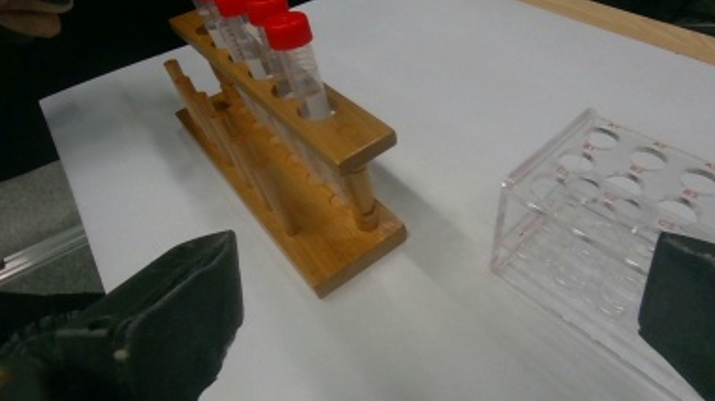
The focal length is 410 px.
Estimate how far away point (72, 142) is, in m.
0.369
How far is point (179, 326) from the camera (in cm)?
6.3
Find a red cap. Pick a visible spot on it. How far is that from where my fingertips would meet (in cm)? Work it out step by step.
Where the fingertips would meet: at (430, 247), depth ≈ 11.2 cm
Red cap: at (286, 27), depth ≈ 18.2 cm
Forward = object depth - fingertip depth = 18.2 - 11.2 = 7.0 cm
Right of the fingertips ≈ -5.8 cm
Down from the fingertips ≈ -9.4 cm
Straight-line distance = sqrt(forward^2 + right^2 + down^2) = sqrt(7.0^2 + (-5.8)^2 + (-9.4)^2) = 13.1 cm
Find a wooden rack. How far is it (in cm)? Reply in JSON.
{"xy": [277, 155], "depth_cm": 30.8}
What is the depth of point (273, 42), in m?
0.186
